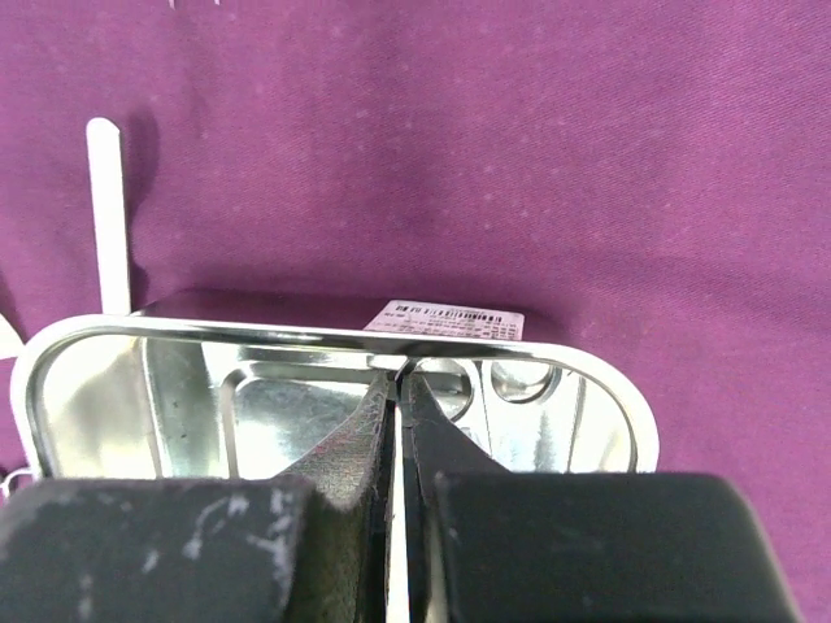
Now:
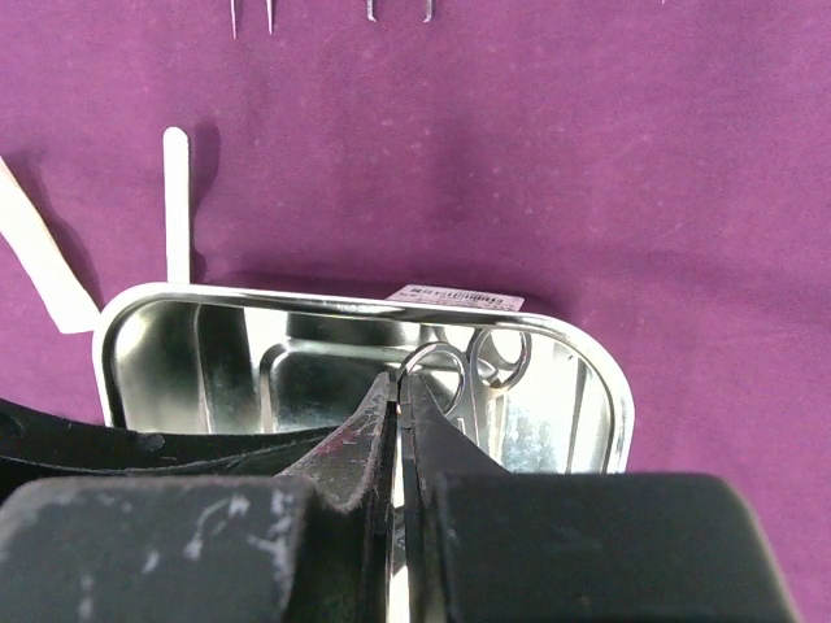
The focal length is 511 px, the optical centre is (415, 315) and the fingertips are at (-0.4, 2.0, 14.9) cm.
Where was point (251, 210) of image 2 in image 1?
[201, 216]
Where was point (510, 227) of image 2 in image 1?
[504, 232]
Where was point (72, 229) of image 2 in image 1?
out of view
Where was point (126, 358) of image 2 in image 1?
[58, 398]
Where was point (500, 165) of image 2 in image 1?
[493, 163]
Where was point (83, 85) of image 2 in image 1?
out of view
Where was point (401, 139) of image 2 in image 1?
[379, 133]
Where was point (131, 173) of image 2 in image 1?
[49, 172]
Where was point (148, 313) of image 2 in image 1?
[82, 343]
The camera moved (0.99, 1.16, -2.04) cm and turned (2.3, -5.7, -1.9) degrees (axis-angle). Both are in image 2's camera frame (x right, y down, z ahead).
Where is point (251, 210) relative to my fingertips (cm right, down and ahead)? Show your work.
Match in image 1: (201, 216)
Lens distortion: small
With the camera's turn undone = (201, 216) rotated by (-2.3, 5.7, 1.9) degrees = (263, 234)
Shift in y = 234 - 210 = 24 px
Pixels from centre = 234 - 315 = -81 px
Depth = (focal length * move down - pixels from centre * move ahead) / shift = (511 * 1.16 - (-81) * (-2.04)) / 24 = (592.76 - 165.24) / 24 = 427.52 / 24 = 17.8 cm
Right of the camera = (x - centre x) * depth / focal length = (251 - 415) * 17.8 / 511 = -5.7 cm
Down from the camera = (y - centre y) * depth / focal length = (210 - 315) * 17.8 / 511 = -3.7 cm
Offset = (right, down, depth) - fingertips = (-5.7, -3.7, 17.8) - (-0.4, 2.0, 14.9) = (-5.3, -5.7, 2.9) cm
Between the fingers? no
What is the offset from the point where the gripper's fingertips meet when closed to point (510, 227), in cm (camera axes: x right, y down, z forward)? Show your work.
Match in image 1: (504, 232)
Lens distortion: small
With the camera's turn undone = (504, 232) rotated by (-2.3, 5.7, 1.9) degrees = (559, 255)
Shift in x = 559 - 510 = 49 px
Pixels from centre = 559 - 415 = 144 px
Depth = (focal length * move right - pixels from centre * move ahead) / shift = (511 * 0.99 - 144 * (-2.04)) / 49 = (505.89 - (-293.76)) / 49 = 799.65 / 49 = 16.3 cm
Right of the camera = (x - centre x) * depth / focal length = (510 - 415) * 16.3 / 511 = 3.0 cm
Down from the camera = (y - centre y) * depth / focal length = (227 - 315) * 16.3 / 511 = -2.8 cm
Offset = (right, down, depth) - fingertips = (3.0, -2.8, 16.3) - (-0.4, 2.0, 14.9) = (3.4, -4.8, 1.4) cm
Between the fingers? no
